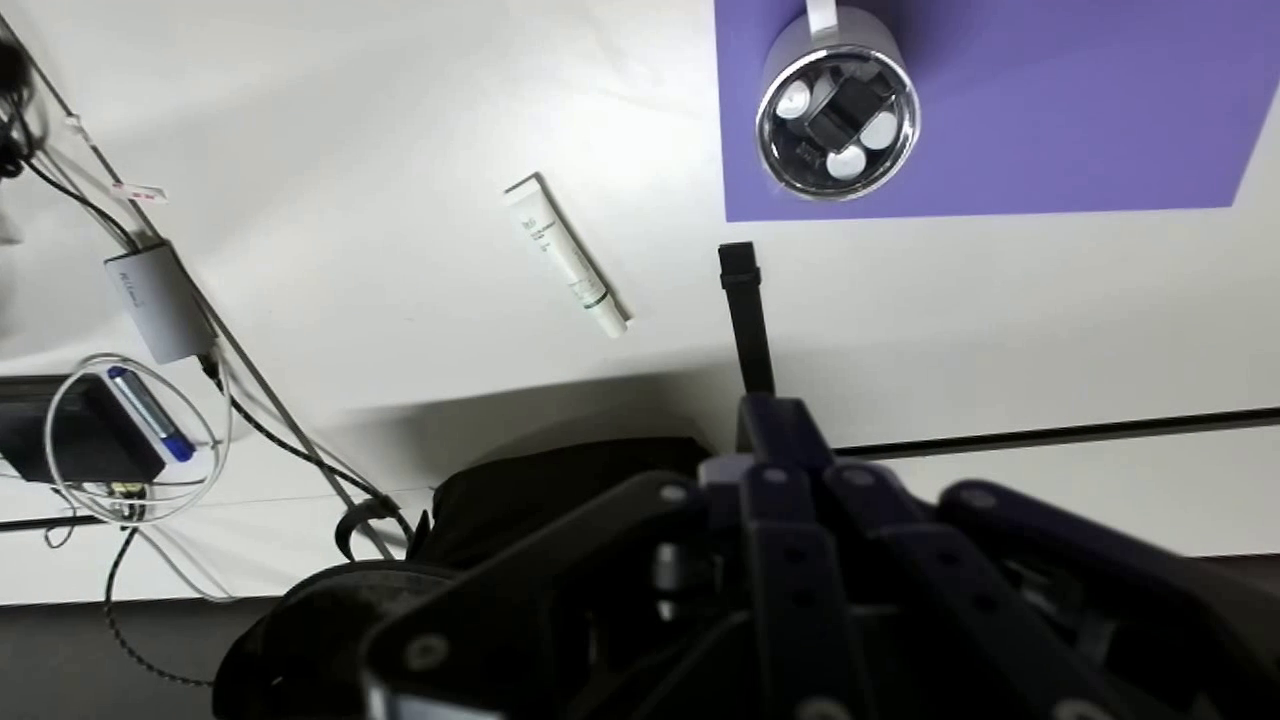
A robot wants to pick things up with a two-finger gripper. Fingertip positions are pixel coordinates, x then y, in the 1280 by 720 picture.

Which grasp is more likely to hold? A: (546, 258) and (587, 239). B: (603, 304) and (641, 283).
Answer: A

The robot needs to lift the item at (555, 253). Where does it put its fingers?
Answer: [[518, 240], [602, 240]]

